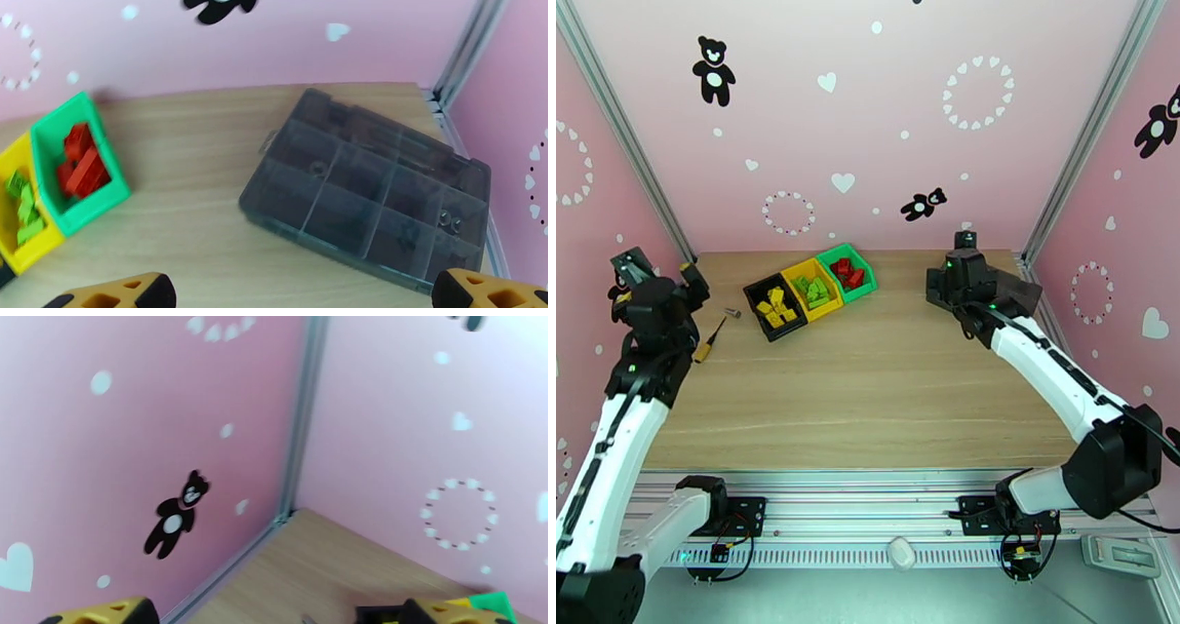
Q1. Quick check: fingertips to the containers located at 94,209, along the approach axis, how far, in millimeters? Leave out the unit.
A1. 182

Q2. how far is the containers located at 94,209 off the gripper centerline, left or right, in millimeters? Leave out the unit. Use signs: + is right.
A2. -263

